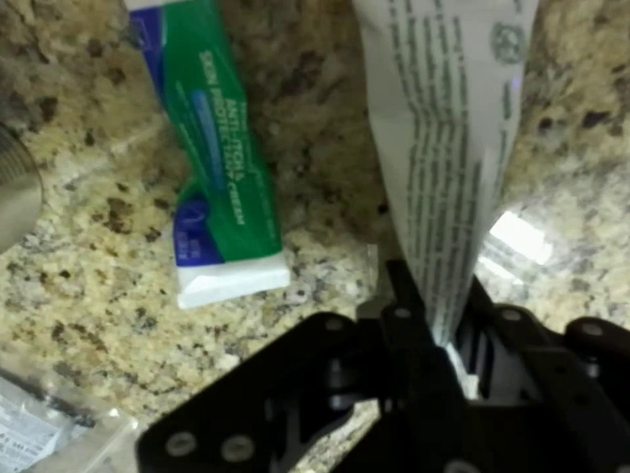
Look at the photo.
[request] What depth does the camera see the surface at (485, 295) at? Answer in a sentence.
[reply] The z-distance from the camera to the surface at (485, 295) is 139 millimeters.
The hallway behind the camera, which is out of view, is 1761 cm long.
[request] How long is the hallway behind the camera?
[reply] 1761 cm
[request] Need depth of the green cream tube located at (222, 144) from the camera. Answer in a sentence.
[reply] The estimated depth of the green cream tube located at (222, 144) from the camera is 138 millimeters.
[request] How far is the green cream tube located at (222, 144) to the surface at (268, 329)? Answer in a sentence.
[reply] The Euclidean distance from the green cream tube located at (222, 144) to the surface at (268, 329) measures 79 millimeters.
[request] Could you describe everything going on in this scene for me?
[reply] A black gripper is holding the narrow end of a white tube or packet covered in lines of printed text, above a speckled tan and brown stone-look surface. A crumpled green, blue and white tube of anti-itch cream lies to its left. Part of a round metallic-looking object shows at the left edge, and a clear plastic bag with a printed label is in the lower left corner.
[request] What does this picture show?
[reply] It shows a black gripper holding a white item with printed text over a speckled countertop, next to a green and blue tube of anti-itch cream.
[request] Order the surface at (627, 341) and the surface at (72, 56) by distance to the camera: which is closest? Answer in a sentence.
[reply] Looking at the surface at (627, 341) and the surface at (72, 56), what sits nearer the lens is the surface at (627, 341).
